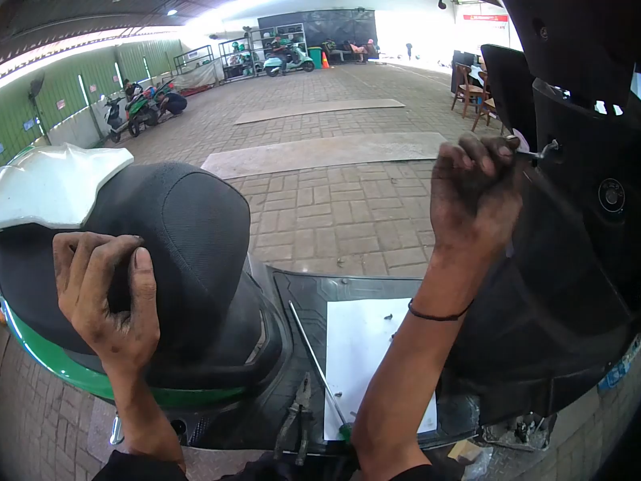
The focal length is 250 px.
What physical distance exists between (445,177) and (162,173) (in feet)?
0.90

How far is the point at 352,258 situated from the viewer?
1.16 metres

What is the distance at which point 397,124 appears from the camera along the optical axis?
2451 millimetres

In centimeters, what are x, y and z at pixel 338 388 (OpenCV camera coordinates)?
(3.9, 27.0, 39.2)

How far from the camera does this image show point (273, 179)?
177.1 centimetres

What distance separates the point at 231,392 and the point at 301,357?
6.01 inches

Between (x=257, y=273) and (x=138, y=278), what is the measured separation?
434mm

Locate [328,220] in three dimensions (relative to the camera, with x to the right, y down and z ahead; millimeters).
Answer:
(46, -112, 1376)

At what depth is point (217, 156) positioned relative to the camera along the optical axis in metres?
2.20

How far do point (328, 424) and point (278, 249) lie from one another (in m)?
0.96

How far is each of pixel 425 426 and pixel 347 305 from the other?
0.31 m

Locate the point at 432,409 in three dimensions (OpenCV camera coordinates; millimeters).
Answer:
(211, 305, 335)

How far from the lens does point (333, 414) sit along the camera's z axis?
356 millimetres

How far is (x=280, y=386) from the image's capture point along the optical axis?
15.42 inches

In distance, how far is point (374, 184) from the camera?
158.9cm

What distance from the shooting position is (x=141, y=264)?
14.5 centimetres

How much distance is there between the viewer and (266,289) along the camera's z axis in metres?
0.55

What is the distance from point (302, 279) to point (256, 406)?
0.31 m
